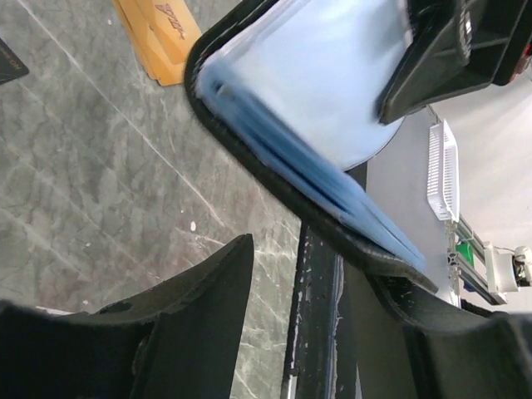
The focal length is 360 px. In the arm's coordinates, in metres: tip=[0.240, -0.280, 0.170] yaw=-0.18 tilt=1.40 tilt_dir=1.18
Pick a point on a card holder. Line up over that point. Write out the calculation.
Card holder: pixel (354, 245)
Going straight down, the gripper lands at: (122, 285)
Gap right in the image ≈ -0.029 m, after correcting for the viewing angle (in raw pixels, the point is right of the landing spot)
Gap up in the image ≈ -0.015 m, after correcting for the viewing angle (in raw pixels, the point is above the landing spot)
Image right, in the arm's axes = (cos(yaw), sin(yaw)) = (cos(-0.18), sin(-0.18)) = (0.984, -0.179)
Image up, in the arm's axes = (-sin(yaw), cos(yaw)) = (0.179, 0.984)
Move = gap right × image right + gap up × image up = -0.029 × (0.984, -0.179) + (-0.015) × (0.179, 0.984) = (-0.031, -0.010) m
Target = tip + move = (0.240, -0.280) + (-0.031, -0.010) = (0.209, -0.290) m
Distance to move = √((-0.031)² + (-0.010)²) = 0.033 m
Lined up before moving (within 0.02 m)? 0.033 ≥ 0.02, so no
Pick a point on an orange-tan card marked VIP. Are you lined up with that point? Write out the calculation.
Orange-tan card marked VIP: pixel (168, 16)
Going straight down, the gripper lands at: (122, 285)
Gap right in the image ≈ -0.018 m, after correcting for the viewing angle (in raw pixels, the point is right of the landing spot)
Gap up in the image ≈ 0.235 m
Image right, in the arm's axes = (cos(yaw), sin(yaw)) = (cos(-0.18), sin(-0.18)) = (0.984, -0.179)
Image up, in the arm's axes = (-sin(yaw), cos(yaw)) = (0.179, 0.984)
Move = gap right × image right + gap up × image up = -0.018 × (0.984, -0.179) + 0.235 × (0.179, 0.984) = (0.024, 0.234) m
Target = tip + move = (0.240, -0.280) + (0.024, 0.234) = (0.264, -0.046) m
Distance to move = √(0.024² + 0.234²) = 0.235 m
Lined up (within 0.02 m)? 0.235 ≥ 0.02, so no
